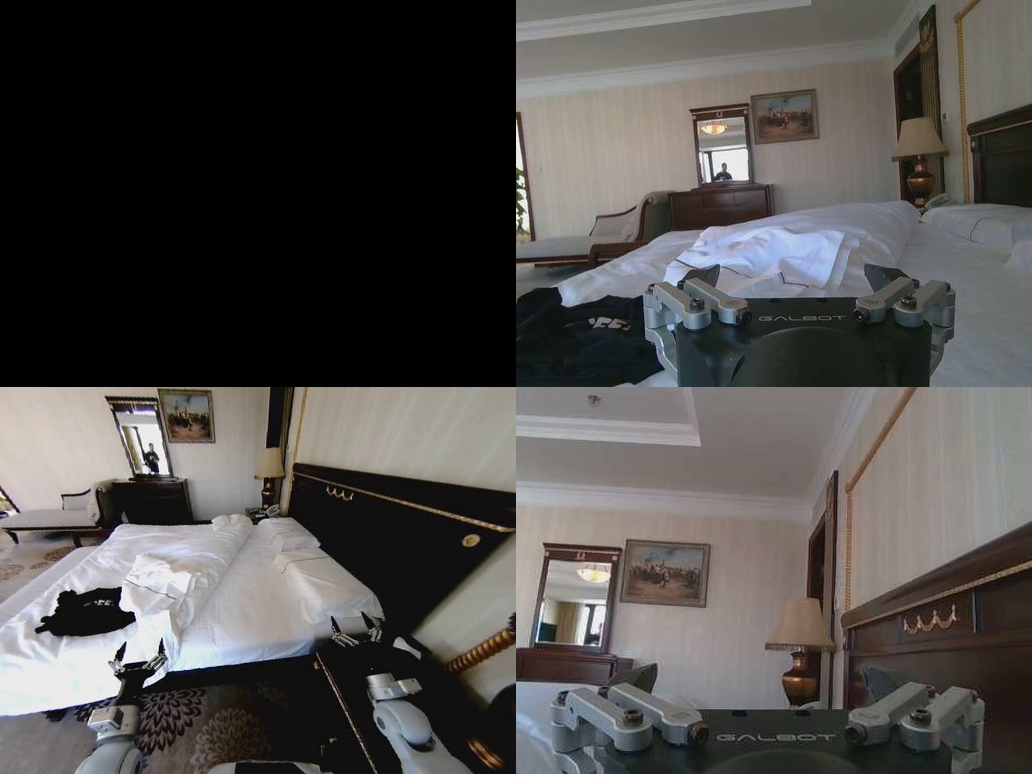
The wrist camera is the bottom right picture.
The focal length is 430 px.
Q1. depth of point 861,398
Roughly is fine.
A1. Roughly 2.40 m.

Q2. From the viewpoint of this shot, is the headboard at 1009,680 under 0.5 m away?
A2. no

